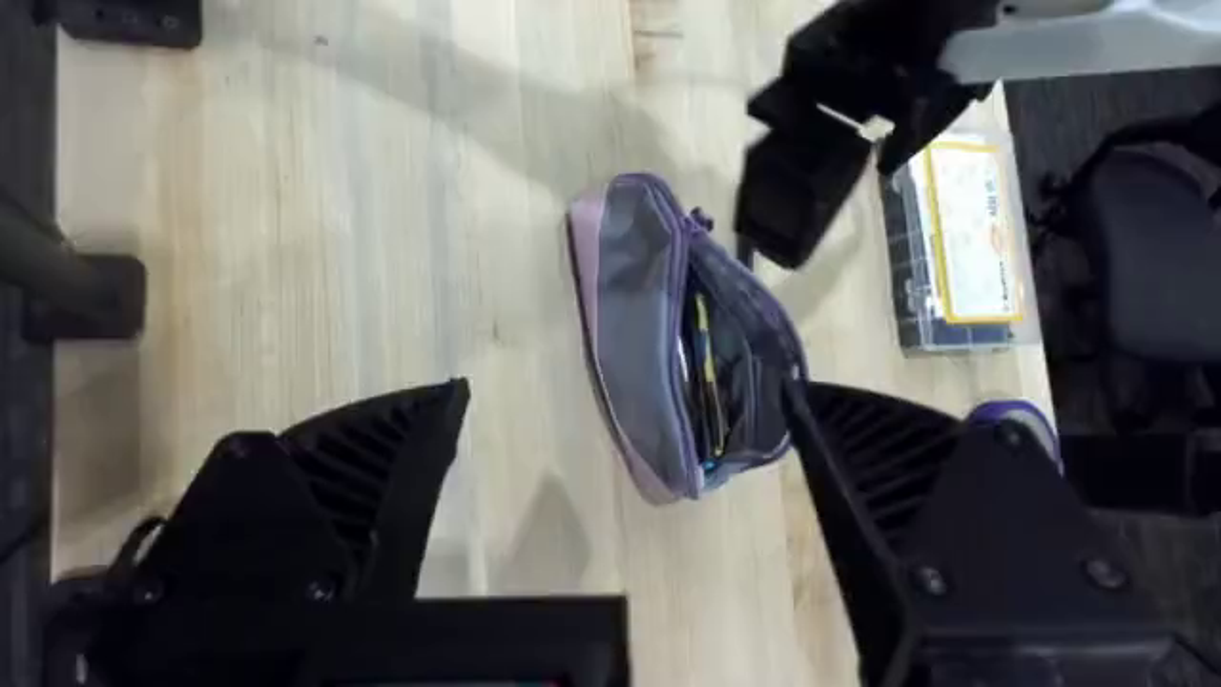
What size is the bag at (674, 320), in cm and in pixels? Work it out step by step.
True size ≈ 21.4 cm
Edges: (610, 182), (745, 471)
Apparent size = √((745 - 610)² + (471 - 182)²) = 319 px
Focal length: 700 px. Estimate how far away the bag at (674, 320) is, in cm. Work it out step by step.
Depth = focal length · true size / apparent size = 700 · 21.4 / 319 = 47.0 cm
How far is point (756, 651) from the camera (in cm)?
50.4
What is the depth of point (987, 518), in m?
0.119
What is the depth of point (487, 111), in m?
0.485
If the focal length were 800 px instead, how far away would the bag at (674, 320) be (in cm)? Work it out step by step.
Depth = focal length · true size / apparent size = 800 · 21.4 / 319 = 53.7 cm
